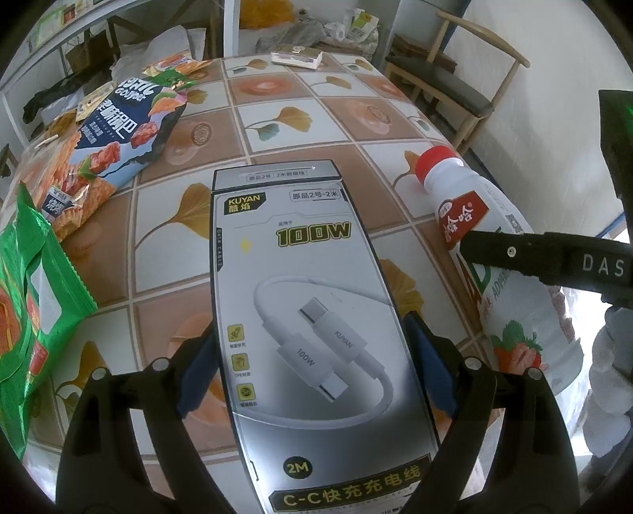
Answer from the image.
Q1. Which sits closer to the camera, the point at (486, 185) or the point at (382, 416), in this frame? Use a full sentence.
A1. From the camera's viewpoint, the closer of the point at (486, 185) and the point at (382, 416) is the point at (382, 416).

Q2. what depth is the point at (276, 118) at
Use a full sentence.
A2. The point at (276, 118) is at a depth of 217 millimetres.

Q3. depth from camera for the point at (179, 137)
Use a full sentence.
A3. The point at (179, 137) has a depth from the camera of 188 millimetres.

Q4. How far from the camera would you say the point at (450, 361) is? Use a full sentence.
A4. The estimated depth of the point at (450, 361) from the camera is 72 millimetres.

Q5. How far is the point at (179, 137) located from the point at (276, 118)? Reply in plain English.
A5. Straight-line distance, the point at (179, 137) to the point at (276, 118): 100 millimetres.

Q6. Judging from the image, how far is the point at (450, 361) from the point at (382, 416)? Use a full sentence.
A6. As the crow flies, the point at (450, 361) to the point at (382, 416) is 33 millimetres.

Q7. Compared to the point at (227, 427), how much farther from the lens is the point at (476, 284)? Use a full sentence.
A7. From the viewpoint, the point at (476, 284) is farther than the point at (227, 427) by approximately 30 millimetres.

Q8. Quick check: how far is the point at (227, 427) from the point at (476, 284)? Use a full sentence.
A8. Measured in 3D, the distance from the point at (227, 427) to the point at (476, 284) is 160 millimetres.

